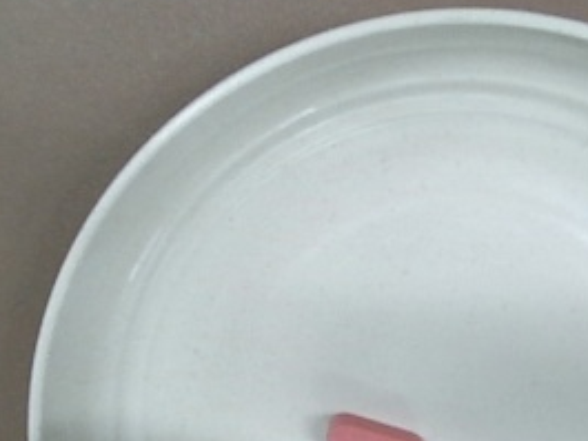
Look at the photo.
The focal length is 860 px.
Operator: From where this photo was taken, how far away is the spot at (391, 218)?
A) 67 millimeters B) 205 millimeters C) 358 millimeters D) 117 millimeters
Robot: B
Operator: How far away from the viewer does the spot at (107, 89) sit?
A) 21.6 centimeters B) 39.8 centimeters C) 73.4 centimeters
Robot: A
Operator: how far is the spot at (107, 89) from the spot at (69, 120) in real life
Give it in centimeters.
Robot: 1.2 centimeters
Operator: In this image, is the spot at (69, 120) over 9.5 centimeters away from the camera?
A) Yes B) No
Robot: A
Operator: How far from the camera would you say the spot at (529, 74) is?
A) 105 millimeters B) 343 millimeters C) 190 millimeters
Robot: C
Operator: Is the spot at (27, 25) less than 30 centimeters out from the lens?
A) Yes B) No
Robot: A
